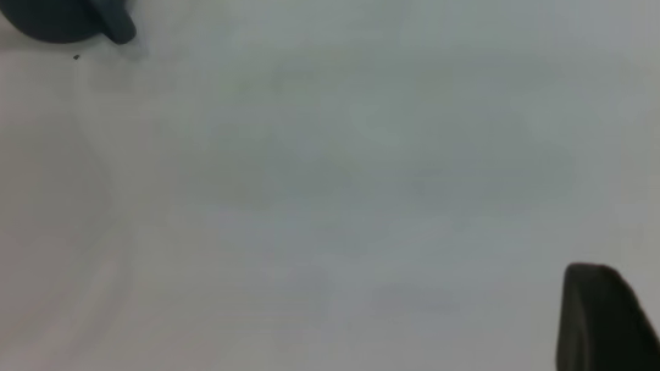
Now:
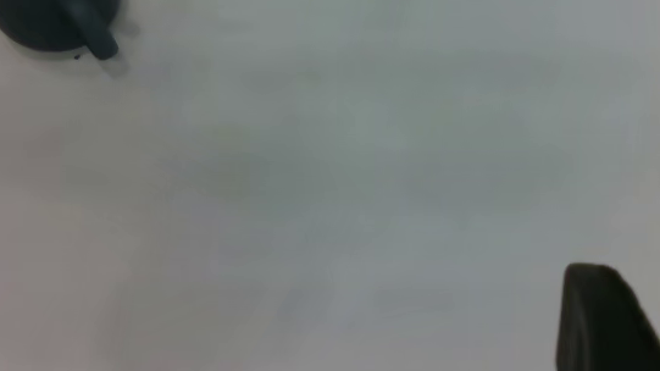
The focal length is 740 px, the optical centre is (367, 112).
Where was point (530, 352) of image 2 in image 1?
[530, 349]
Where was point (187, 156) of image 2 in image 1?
[192, 150]
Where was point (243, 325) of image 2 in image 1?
[245, 317]
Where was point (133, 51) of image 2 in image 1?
[140, 45]
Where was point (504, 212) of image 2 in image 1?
[506, 211]
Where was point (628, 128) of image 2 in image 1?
[632, 129]
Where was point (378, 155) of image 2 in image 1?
[382, 152]
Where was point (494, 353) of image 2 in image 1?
[494, 350]
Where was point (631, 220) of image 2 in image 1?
[633, 220]
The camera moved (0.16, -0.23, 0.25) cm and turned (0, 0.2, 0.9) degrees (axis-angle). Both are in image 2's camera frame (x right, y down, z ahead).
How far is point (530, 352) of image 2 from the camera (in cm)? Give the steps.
Match in image 1: (530, 349)
Lens distortion: small
With the camera's turn undone = (530, 349) rotated by (0, -0.2, -0.9) degrees = (531, 346)
Disparity in y = 346 - 352 = -6 px, too small to triangulate
Depth by eye ~ 45.7 cm
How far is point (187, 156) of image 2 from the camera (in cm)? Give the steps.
Match in image 1: (192, 150)
Lens distortion: small
With the camera's turn undone = (192, 150) rotated by (0, -0.2, -0.9) degrees = (190, 153)
Disparity in x = 190 - 187 = 3 px, too small to triangulate
Depth by eye ~ 51.6 cm
